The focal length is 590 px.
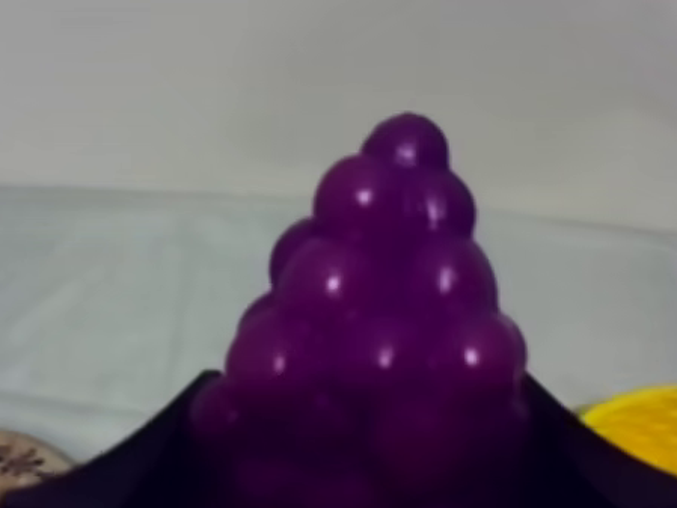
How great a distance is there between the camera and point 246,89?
0.420 m

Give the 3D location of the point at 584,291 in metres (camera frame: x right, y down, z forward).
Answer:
(0.202, 0.031, 0.453)

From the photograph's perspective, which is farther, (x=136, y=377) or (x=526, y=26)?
(x=136, y=377)

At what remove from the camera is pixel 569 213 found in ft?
1.607

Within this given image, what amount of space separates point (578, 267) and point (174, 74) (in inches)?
14.19

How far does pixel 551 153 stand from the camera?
0.447 metres

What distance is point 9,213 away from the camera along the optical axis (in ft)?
1.597

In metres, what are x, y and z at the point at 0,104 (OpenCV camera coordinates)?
(-0.302, -0.131, 0.447)

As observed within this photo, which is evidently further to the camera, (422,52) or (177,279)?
(177,279)

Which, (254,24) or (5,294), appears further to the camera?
(5,294)

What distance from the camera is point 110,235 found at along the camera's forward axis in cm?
48.0

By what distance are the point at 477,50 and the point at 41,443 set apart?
0.411 m

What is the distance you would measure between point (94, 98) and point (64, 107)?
0.034 metres

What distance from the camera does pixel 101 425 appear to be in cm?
39.8

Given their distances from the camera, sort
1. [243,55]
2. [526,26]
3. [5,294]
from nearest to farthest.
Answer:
1. [526,26]
2. [243,55]
3. [5,294]

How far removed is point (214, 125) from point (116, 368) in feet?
0.671

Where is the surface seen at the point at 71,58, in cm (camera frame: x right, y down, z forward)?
(-21.1, -15.2, 40.6)

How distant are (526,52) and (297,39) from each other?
0.511 feet

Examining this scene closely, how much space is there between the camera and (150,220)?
487mm

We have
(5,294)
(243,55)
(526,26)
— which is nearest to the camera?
(526,26)

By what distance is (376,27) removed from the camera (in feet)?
1.198

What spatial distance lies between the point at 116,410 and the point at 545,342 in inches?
13.00

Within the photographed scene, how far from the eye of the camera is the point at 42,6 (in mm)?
371
